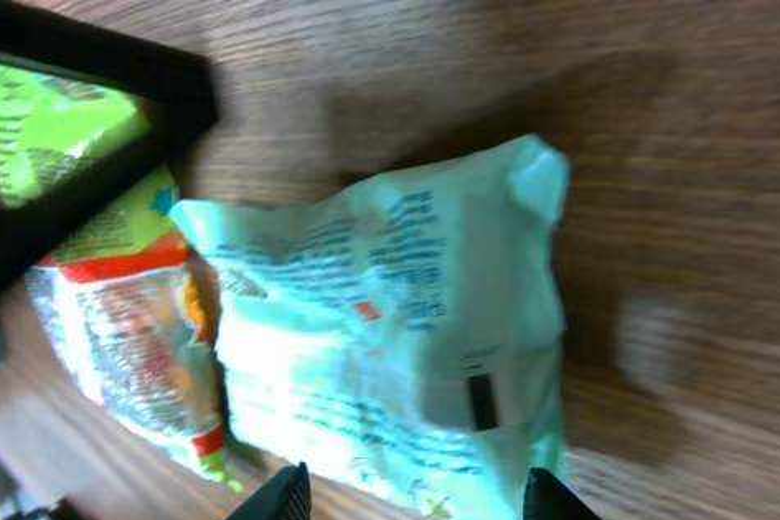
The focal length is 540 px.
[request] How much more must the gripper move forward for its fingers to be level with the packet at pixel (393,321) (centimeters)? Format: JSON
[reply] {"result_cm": 2.2}
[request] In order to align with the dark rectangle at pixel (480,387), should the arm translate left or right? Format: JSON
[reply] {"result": "right"}
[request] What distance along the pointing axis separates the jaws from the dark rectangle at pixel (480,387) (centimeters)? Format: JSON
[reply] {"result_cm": 1.0}
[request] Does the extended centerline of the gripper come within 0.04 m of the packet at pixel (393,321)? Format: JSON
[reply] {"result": true}
